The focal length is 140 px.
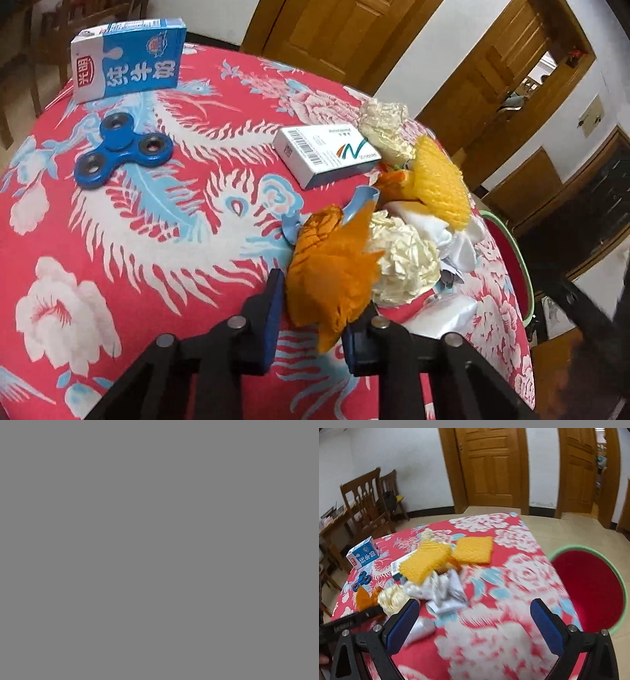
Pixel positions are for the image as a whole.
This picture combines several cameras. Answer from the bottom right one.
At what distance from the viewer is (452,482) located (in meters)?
1.557

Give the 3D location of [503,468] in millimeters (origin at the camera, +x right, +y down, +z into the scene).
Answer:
(370, -1123, 1457)

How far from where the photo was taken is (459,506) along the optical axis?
1.810 meters

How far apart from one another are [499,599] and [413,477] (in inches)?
80.54

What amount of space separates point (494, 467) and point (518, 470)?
1.023 ft

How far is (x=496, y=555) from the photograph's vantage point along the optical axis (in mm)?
273

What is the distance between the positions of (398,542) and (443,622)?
12.57 inches

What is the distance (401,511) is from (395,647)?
2.401 m

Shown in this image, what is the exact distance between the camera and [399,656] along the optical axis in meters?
0.134

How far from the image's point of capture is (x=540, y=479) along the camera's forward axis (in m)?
1.225

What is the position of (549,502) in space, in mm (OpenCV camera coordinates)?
(918, -649, 1379)

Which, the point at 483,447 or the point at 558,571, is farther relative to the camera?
the point at 483,447

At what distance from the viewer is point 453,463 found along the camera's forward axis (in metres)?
1.442

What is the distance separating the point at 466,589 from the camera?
218mm

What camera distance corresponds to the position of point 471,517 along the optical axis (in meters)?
0.425

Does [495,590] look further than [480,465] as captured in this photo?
No

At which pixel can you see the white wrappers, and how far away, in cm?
[441,590], 18.2 cm

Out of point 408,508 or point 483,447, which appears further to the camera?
point 408,508
